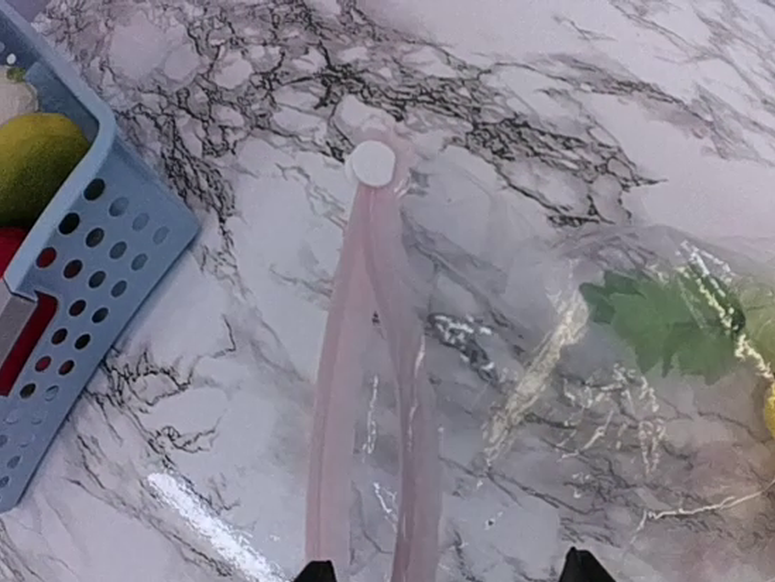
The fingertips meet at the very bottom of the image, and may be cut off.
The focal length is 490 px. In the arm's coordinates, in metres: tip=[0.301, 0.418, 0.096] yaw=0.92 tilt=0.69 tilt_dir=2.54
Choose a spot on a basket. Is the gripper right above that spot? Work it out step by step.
Basket: pixel (115, 229)
Where the gripper would land: (453, 521)
Error right in the picture ~ -0.124 m
Error up in the picture ~ 0.102 m
Picture right, in the arm's axes = (cos(yaw), sin(yaw)) = (cos(0.92), sin(0.92)) = (0.606, 0.796)
Picture up, in the arm's axes = (-sin(yaw), cos(yaw)) = (-0.796, 0.606)
Move = error right * picture right + error up * picture up = -0.124 * (0.606, 0.796) + 0.102 * (-0.796, 0.606) = (-0.156, -0.037) m
Goal = tip + move = (0.301, 0.418) + (-0.156, -0.037) = (0.145, 0.381) m
Length of the move = sqrt((-0.156)**2 + (-0.037)**2) = 0.160 m
Lined up (within 0.02 m)? 0.160 >= 0.02, so no
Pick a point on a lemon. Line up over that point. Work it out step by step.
Lemon: pixel (43, 147)
Where the gripper would land: (453, 521)
Error right in the picture ~ -0.176 m
Error up in the picture ~ 0.144 m
Picture right, in the arm's axes = (cos(yaw), sin(yaw)) = (cos(0.92), sin(0.92)) = (0.606, 0.796)
Picture up, in the arm's axes = (-sin(yaw), cos(yaw)) = (-0.796, 0.606)
Move = error right * picture right + error up * picture up = -0.176 * (0.606, 0.796) + 0.144 * (-0.796, 0.606) = (-0.221, -0.053) m
Goal = tip + move = (0.301, 0.418) + (-0.221, -0.053) = (0.080, 0.365) m
Length of the move = sqrt((-0.221)**2 + (-0.053)**2) = 0.227 m
Lined up before moving (within 0.02 m)? 0.227 >= 0.02, so no
